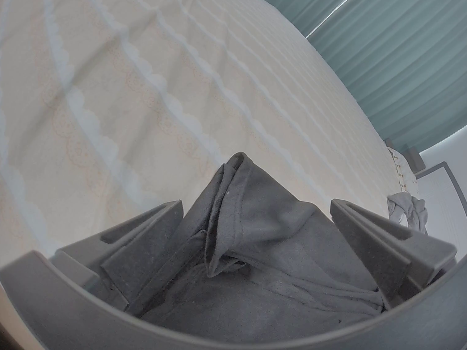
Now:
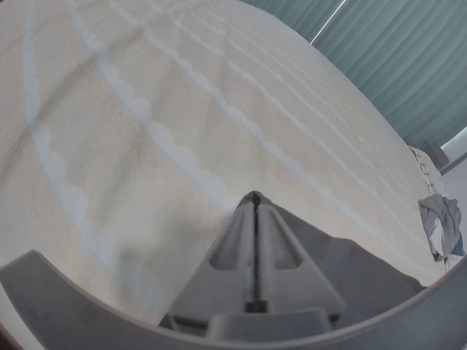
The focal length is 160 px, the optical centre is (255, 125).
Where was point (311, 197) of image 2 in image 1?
[284, 167]
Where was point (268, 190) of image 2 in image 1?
[250, 153]
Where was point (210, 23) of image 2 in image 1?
[214, 12]
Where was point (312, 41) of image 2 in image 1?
[307, 36]
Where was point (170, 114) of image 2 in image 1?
[181, 90]
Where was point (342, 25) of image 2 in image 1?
[340, 24]
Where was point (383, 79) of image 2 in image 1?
[371, 81]
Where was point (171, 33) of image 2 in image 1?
[180, 20]
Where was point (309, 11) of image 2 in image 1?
[310, 6]
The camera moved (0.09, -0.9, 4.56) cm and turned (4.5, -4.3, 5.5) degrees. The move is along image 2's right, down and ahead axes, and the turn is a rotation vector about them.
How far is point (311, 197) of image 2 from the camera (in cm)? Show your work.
Match in image 1: (284, 167)
Lens distortion: too large to triangulate
Depth by eye ≈ 15.5 cm
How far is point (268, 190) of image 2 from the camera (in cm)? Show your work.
Match in image 1: (250, 153)
Lens distortion: small
With the camera's turn undone = (250, 153) rotated by (-4.5, 4.3, -5.5) degrees = (265, 166)
Shift in y = 166 - 190 = -24 px
Pixels from centre = 166 - 125 = 41 px
Depth = (focal length * move down - pixels from centre * move ahead) / shift = (160 * (-0.9) - 41 * 4.56) / (-24) = (-144 - 186.96) / (-24) = -330.96 / (-24) = 13.8 cm
